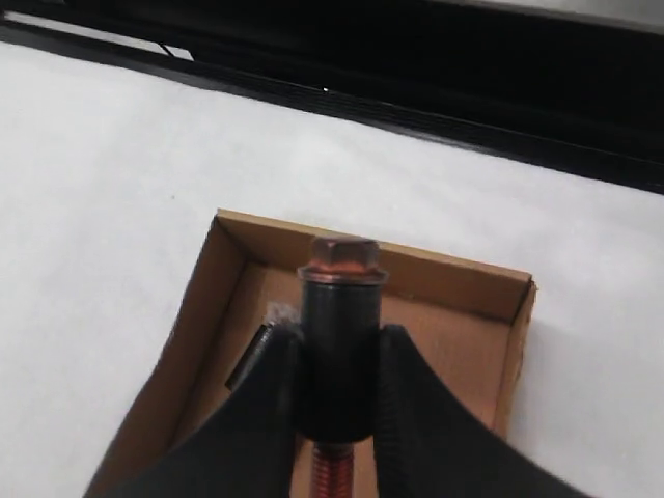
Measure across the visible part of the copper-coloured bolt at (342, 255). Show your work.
Physical span ≈ 1.0 cm
Edge pixels: (342, 284), (343, 237)
Span in the image = √((343 − 342)² + (284 − 237)²) = 47 px
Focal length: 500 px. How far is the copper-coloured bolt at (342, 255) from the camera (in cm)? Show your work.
Distance from the camera = focal length × physical span ÷ span in the image = 500 × 1.0 ÷ 47 = 10.6 cm
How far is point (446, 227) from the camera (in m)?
0.284
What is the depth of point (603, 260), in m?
0.260
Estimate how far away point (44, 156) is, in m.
0.365
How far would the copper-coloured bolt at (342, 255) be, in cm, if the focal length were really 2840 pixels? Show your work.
Distance from the camera = focal length × physical span ÷ span in the image = 2840 × 1.0 ÷ 47 = 60.4 cm
